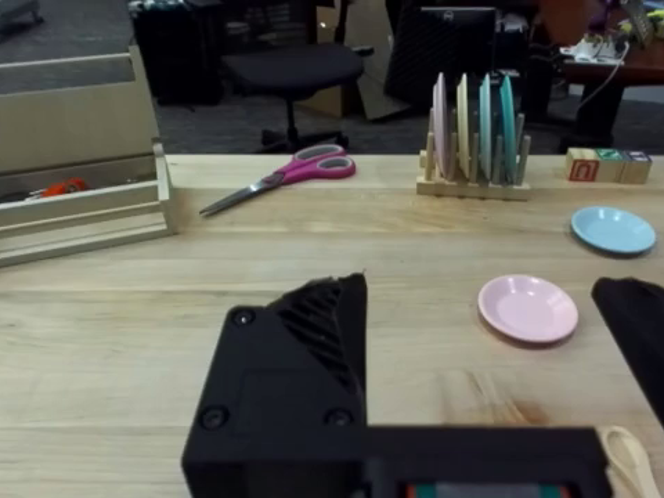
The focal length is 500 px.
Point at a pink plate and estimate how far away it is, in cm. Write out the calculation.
Position in the image: (530, 310)
Edges: (479, 309), (576, 309)
Size in pixels = 576 - 479 = 97 px
True size ≈ 7.9 cm
Depth = focal length * true size / size in pixels = 500 * 7.9 / 97 = 40.7 cm
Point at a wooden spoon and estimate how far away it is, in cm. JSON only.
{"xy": [625, 451], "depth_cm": 32.0}
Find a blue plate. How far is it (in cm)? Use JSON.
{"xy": [607, 227], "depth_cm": 51.9}
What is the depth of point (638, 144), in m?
2.583
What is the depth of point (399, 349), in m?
0.390
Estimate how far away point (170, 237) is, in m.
0.508
